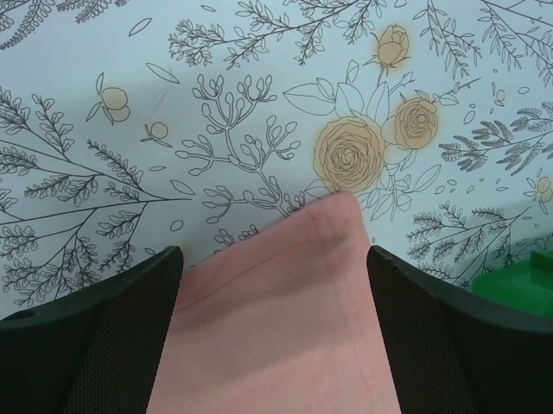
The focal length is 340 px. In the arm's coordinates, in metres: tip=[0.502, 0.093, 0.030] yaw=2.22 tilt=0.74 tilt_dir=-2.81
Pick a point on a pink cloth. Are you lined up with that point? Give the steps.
Pink cloth: pixel (273, 334)
Going straight down, the gripper lands at: (265, 244)
Error right in the image ≈ 0.005 m
Error up in the image ≈ -0.049 m
Image right, in the arm's axes = (cos(yaw), sin(yaw)) = (cos(2.22), sin(2.22)) = (-0.605, 0.797)
Image up, in the arm's axes = (-sin(yaw), cos(yaw)) = (-0.797, -0.605)
Move = error right × image right + error up × image up = 0.005 × (-0.605, 0.797) + (-0.049) × (-0.797, -0.605) = (0.036, 0.034) m
New position = tip + move = (0.502, 0.093) + (0.036, 0.034) = (0.538, 0.127) m
Length of the move = √(0.036² + 0.034²) = 0.050 m
Lined up (within 0.02 m)? 0.050 ≥ 0.02, so no
